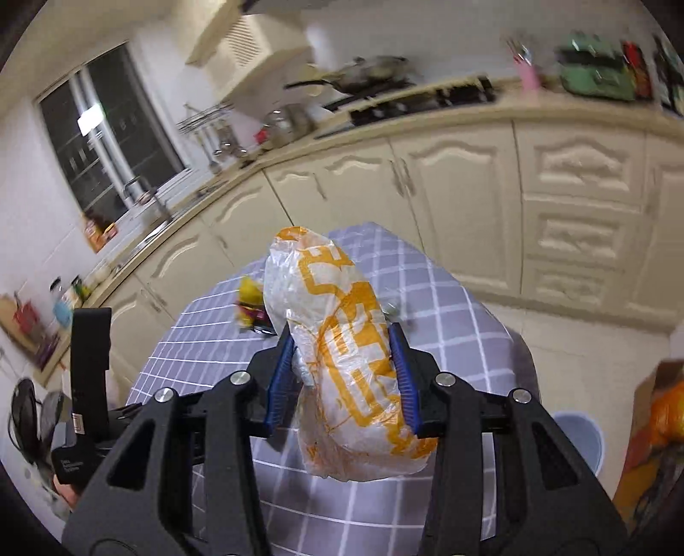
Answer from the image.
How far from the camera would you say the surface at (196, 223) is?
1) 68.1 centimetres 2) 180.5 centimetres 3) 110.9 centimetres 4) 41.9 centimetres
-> 3) 110.9 centimetres
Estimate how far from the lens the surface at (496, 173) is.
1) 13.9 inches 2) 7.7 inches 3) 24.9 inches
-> 3) 24.9 inches
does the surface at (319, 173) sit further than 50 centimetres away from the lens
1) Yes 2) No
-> 1) Yes
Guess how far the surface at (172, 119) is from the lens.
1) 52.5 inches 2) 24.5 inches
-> 1) 52.5 inches
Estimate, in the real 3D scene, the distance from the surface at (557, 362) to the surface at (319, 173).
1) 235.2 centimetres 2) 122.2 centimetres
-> 2) 122.2 centimetres
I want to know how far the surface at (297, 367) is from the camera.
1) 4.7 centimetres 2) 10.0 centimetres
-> 2) 10.0 centimetres
